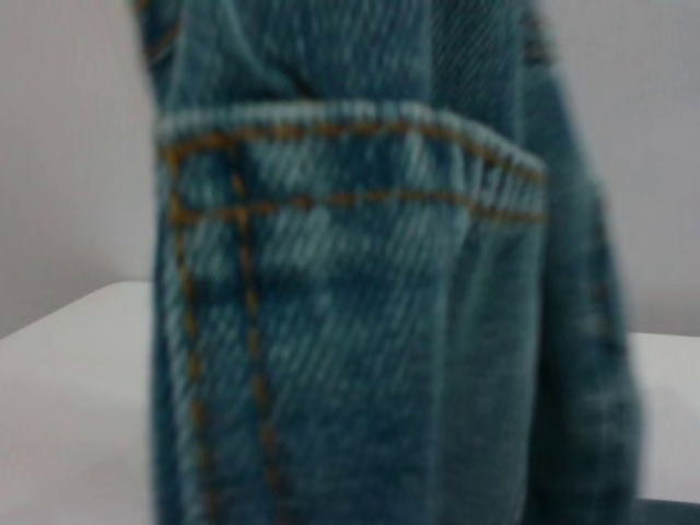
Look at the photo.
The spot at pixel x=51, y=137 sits 658 millimeters from the camera.
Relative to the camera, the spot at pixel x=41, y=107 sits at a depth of 646 millimeters.
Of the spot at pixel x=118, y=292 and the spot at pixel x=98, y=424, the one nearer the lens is the spot at pixel x=98, y=424.
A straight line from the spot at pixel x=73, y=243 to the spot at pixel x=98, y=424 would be 345 millimeters long.
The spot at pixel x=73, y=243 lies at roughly 708 millimeters from the camera.
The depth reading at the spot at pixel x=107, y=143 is 647 millimeters.
